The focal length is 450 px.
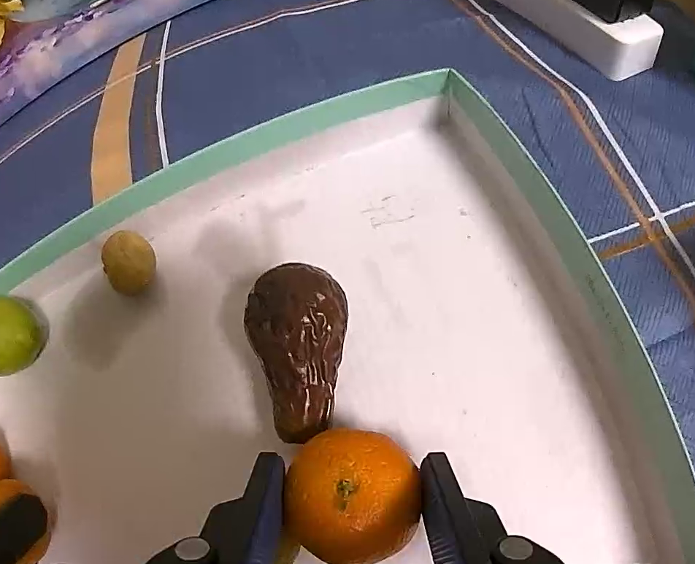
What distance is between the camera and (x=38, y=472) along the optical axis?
151 millimetres

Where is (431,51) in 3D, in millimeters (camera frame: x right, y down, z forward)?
(45, -127, 219)

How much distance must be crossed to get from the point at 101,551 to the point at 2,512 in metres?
0.045

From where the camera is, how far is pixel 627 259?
0.151 metres

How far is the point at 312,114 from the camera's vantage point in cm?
17.2

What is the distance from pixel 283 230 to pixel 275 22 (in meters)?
0.172

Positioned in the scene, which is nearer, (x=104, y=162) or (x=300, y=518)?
(x=300, y=518)

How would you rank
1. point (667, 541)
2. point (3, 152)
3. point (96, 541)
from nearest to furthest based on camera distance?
1. point (667, 541)
2. point (96, 541)
3. point (3, 152)

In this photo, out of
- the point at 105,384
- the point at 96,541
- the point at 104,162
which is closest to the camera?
the point at 96,541

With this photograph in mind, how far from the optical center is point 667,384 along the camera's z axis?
0.422ft

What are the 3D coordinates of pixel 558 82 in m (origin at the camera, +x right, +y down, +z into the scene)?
(0.104, -0.104, 0.192)

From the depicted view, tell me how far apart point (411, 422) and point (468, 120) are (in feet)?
0.396

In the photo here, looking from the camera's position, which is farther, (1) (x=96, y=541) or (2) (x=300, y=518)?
(1) (x=96, y=541)

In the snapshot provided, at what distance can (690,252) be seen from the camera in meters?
0.147

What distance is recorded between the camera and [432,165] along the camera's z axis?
182 millimetres

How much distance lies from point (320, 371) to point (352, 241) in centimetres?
6.1

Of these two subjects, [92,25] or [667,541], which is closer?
[667,541]

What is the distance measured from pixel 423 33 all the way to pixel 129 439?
0.253 meters

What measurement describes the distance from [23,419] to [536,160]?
260 millimetres

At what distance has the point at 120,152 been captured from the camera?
21.9cm

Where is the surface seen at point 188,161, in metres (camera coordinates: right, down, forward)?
(-0.064, -0.051, 0.171)

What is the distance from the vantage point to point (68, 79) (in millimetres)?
298

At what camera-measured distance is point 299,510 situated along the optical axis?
9.9 centimetres
